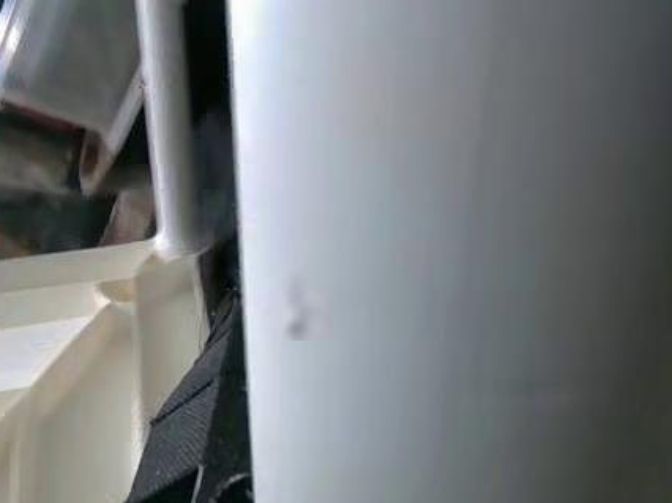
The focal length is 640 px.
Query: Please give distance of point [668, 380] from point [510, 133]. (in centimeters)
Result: 2.9
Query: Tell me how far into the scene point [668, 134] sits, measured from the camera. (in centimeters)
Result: 6.2
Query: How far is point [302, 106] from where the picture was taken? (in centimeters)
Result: 7.6
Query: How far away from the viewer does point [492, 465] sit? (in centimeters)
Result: 7.6
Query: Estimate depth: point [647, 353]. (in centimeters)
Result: 6.5
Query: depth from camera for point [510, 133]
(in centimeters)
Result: 6.8
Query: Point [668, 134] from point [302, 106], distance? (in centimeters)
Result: 3.9
